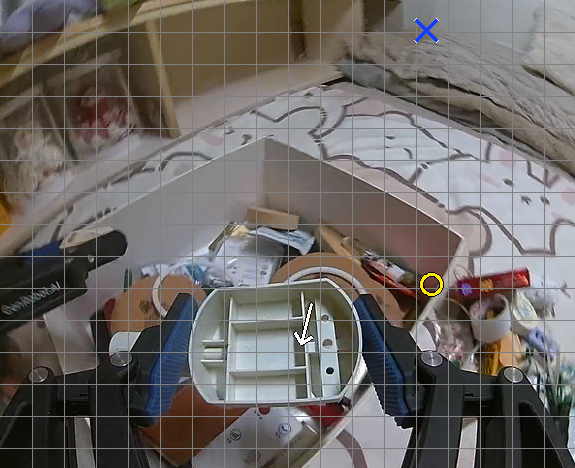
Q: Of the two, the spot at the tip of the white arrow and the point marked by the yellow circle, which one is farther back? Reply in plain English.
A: The point marked by the yellow circle is deeper.
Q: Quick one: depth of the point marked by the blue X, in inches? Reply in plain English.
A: I'd estimate 35.8 inches.
